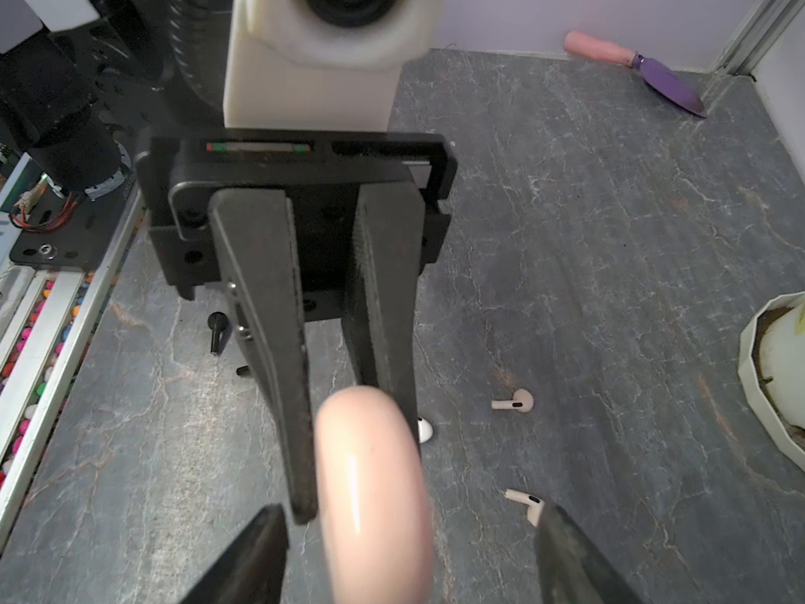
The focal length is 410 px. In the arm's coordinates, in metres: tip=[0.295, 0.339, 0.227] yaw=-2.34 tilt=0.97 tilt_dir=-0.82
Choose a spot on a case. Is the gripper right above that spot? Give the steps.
Case: at (374, 514)
Going straight down, the gripper lands at: (405, 529)
Gap right in the image ≈ -0.007 m
Gap up in the image ≈ 0.003 m
Image right, in the arm's axes = (cos(yaw), sin(yaw)) = (cos(-2.34), sin(-2.34)) = (-0.696, -0.718)
Image up, in the arm's axes = (-sin(yaw), cos(yaw)) = (0.718, -0.696)
Move = gap right × image right + gap up × image up = -0.007 × (-0.696, -0.718) + 0.003 × (0.718, -0.696) = (0.007, 0.003) m
New position = tip + move = (0.295, 0.339) + (0.007, 0.003) = (0.302, 0.342) m
Distance to move = √(0.007² + 0.003²) = 0.008 m
Lined up (within 0.02 m)? 0.008 < 0.02, so yes
